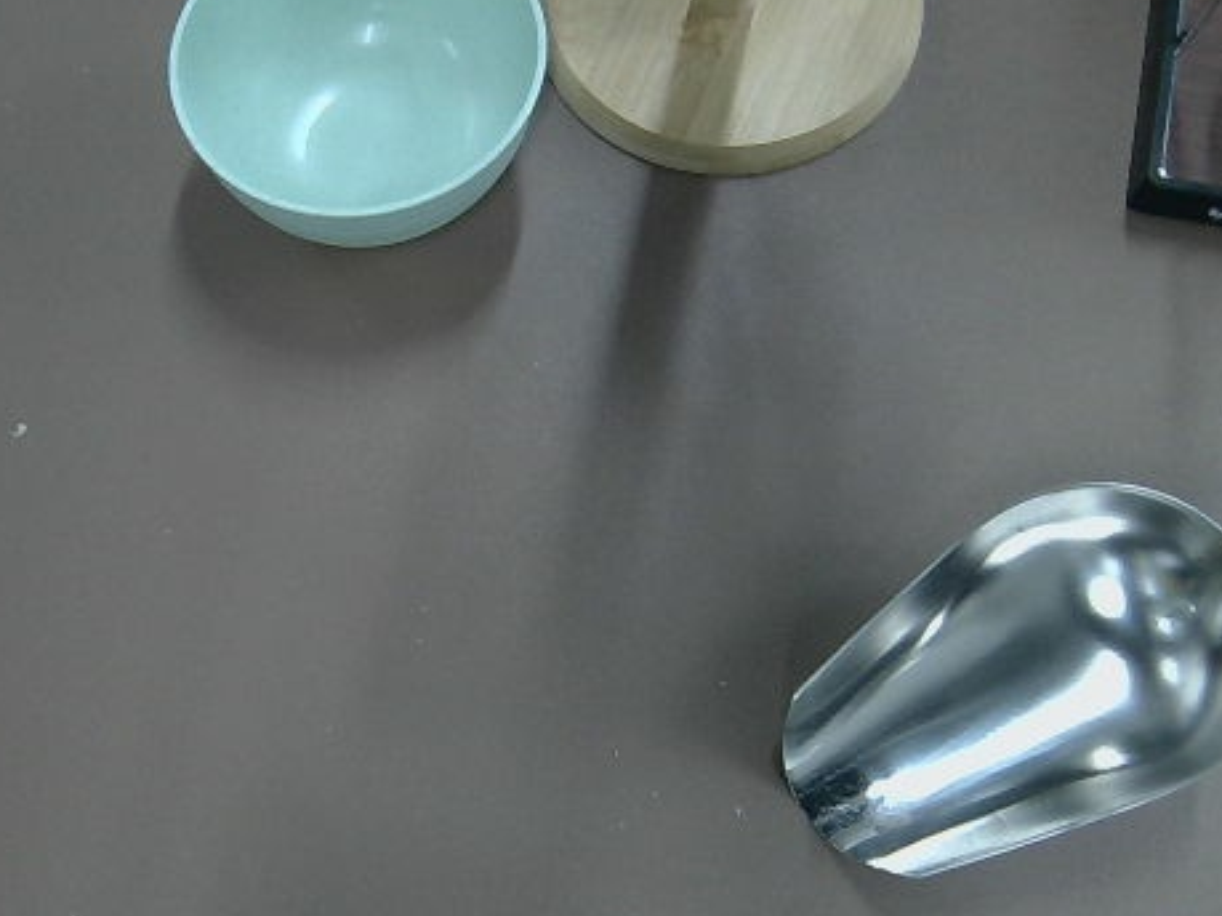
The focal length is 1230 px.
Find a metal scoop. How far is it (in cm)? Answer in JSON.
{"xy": [1079, 661], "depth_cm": 38.5}
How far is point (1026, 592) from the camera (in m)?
0.39
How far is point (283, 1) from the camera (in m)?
0.48
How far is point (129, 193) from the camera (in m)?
0.49
